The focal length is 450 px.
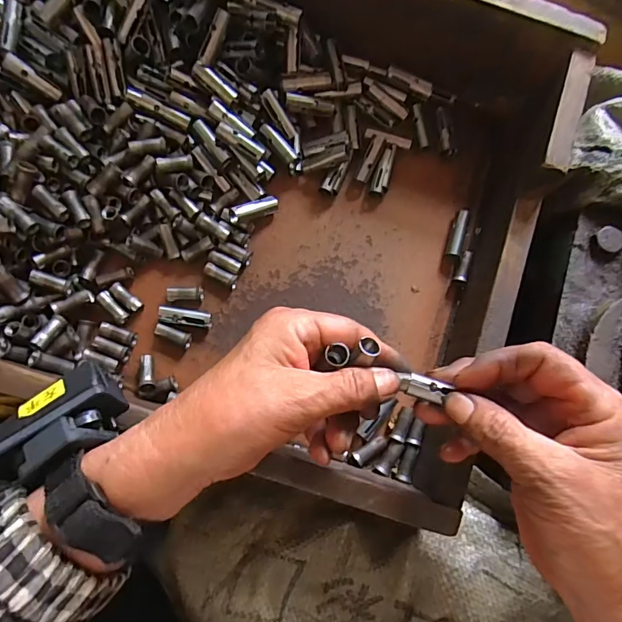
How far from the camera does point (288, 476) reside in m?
0.266

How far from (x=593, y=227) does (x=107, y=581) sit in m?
0.370

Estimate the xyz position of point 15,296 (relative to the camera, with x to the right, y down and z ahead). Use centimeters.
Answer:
(-18.7, -0.9, 28.8)

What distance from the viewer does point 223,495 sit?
1.068ft

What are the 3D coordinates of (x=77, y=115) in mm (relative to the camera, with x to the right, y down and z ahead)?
(-161, -135, 313)

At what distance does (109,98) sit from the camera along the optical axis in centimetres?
32.4

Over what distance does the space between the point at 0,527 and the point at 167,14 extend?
0.324m

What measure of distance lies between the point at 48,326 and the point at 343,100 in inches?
10.58

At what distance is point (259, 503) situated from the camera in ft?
1.056

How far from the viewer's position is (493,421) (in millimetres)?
215

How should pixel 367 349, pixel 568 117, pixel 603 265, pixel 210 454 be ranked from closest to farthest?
pixel 210 454 < pixel 367 349 < pixel 568 117 < pixel 603 265

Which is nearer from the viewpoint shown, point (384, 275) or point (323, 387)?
point (323, 387)

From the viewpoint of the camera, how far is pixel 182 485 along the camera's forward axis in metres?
0.216

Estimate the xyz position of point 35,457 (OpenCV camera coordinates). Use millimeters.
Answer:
(-130, 69, 214)

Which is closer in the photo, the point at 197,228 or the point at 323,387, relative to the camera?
the point at 323,387

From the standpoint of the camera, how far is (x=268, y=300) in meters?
0.337

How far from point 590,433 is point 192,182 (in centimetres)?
28.4

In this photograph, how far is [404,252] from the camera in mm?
349

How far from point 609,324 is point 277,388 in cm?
23.4

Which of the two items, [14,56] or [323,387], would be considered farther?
[14,56]

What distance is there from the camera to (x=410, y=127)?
0.356m

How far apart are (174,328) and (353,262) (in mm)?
140

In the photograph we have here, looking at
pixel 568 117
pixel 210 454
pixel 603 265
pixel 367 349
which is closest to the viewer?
pixel 210 454
